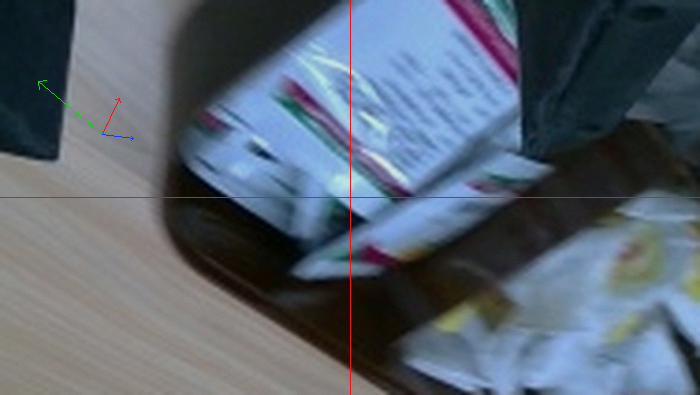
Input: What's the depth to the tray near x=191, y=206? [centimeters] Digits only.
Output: 24.0
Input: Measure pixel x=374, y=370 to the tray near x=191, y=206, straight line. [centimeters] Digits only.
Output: 9.6
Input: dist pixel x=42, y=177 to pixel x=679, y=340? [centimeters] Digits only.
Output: 26.1
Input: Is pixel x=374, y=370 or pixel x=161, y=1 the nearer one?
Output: pixel x=161, y=1
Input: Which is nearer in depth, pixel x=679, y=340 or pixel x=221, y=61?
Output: pixel x=221, y=61
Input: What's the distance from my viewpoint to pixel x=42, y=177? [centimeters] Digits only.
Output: 28.7
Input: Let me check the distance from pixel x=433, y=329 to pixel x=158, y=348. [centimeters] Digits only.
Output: 12.5
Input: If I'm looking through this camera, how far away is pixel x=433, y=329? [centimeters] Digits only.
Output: 31.6
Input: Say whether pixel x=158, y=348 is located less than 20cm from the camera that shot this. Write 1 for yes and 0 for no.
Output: 0
